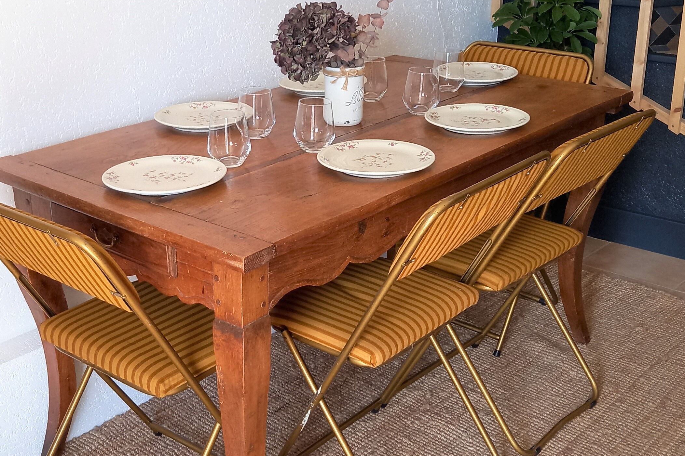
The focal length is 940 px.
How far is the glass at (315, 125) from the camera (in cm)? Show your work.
Edge pixels: (314, 97), (314, 152)
True size ≈ 12.1 cm
Size in pixels = 152 − 97 = 55 px
Depth = focal length × true size ÷ size in pixels = 940 × 12.1 ÷ 55 = 206.8 cm
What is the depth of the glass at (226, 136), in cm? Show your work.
Edge pixels: (229, 108), (229, 168)
True size ≈ 12.7 cm
Size in pixels = 168 − 108 = 60 px
Depth = focal length × true size ÷ size in pixels = 940 × 12.7 ÷ 60 = 199.0 cm
